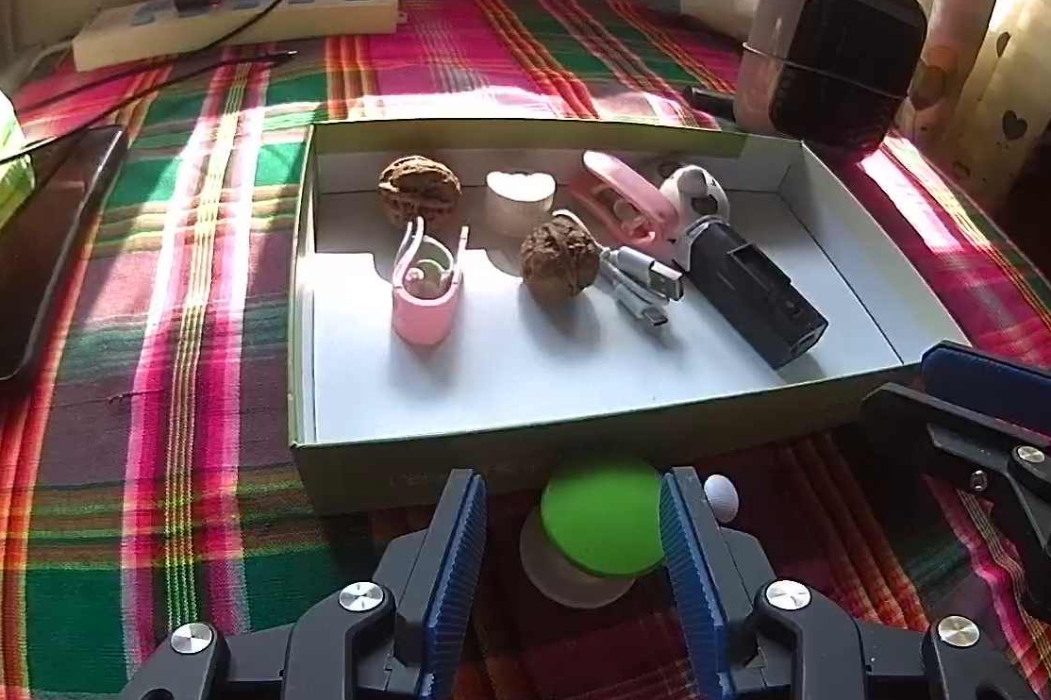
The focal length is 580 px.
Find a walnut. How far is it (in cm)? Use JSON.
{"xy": [558, 255], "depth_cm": 19.6}
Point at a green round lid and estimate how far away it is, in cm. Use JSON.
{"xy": [600, 510], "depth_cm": 12.9}
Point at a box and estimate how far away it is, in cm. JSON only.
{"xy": [526, 382], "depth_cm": 18.5}
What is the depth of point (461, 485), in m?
0.109
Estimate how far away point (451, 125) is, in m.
0.222
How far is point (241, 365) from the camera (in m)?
0.165
